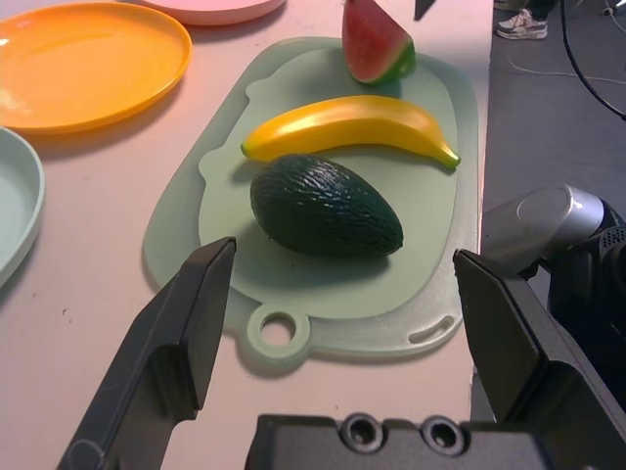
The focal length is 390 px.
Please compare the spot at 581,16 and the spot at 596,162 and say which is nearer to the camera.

spot at 596,162

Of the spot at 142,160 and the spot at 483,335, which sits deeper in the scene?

spot at 142,160

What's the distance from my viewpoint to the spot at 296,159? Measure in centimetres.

21.7

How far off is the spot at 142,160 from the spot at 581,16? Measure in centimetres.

236.9

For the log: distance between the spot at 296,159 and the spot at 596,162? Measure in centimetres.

144.0

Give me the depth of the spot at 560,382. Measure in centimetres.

7.6

